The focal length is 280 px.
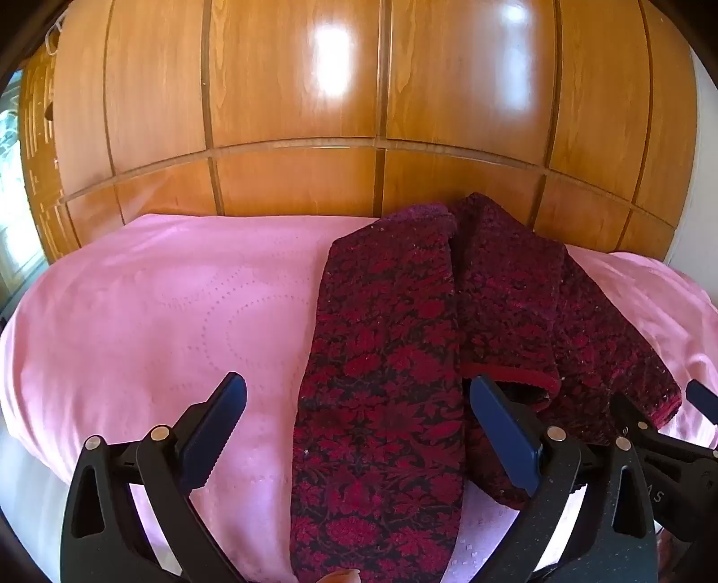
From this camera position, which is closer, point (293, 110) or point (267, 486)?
point (267, 486)

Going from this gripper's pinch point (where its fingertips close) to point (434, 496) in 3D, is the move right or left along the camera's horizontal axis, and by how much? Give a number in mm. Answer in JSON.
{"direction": "right", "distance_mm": 47}

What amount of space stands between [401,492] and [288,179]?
613 millimetres

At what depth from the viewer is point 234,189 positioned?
58.2 centimetres

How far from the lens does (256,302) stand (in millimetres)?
292

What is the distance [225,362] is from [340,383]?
110mm

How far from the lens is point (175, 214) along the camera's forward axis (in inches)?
23.81

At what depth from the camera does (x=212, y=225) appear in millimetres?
457

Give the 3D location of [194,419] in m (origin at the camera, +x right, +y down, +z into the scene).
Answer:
(-0.053, 0.040, 0.072)

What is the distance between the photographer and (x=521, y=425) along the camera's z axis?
69 millimetres

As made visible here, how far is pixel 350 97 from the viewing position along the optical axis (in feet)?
1.48

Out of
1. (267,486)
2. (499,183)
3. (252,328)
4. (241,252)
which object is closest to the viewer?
(267,486)

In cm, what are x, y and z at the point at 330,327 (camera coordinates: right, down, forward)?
(-2.5, 2.8, 25.3)

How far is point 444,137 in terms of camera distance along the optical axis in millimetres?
485

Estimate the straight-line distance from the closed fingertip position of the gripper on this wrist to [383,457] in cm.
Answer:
7.7

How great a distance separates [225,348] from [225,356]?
1.1 cm

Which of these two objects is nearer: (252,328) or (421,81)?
(252,328)

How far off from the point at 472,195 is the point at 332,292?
398mm

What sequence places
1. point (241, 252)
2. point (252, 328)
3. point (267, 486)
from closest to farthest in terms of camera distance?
point (267, 486)
point (252, 328)
point (241, 252)

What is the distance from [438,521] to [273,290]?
0.28 metres

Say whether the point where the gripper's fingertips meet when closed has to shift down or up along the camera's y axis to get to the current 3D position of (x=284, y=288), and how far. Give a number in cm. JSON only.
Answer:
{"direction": "up", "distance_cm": 4.5}

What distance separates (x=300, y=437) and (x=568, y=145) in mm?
740

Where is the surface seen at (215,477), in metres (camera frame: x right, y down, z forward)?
(-0.100, 0.128, 0.145)

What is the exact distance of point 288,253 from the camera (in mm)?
376

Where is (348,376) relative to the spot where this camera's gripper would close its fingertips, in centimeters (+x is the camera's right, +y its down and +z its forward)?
(-0.7, 2.7, 8.0)

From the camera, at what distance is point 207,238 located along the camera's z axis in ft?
1.35
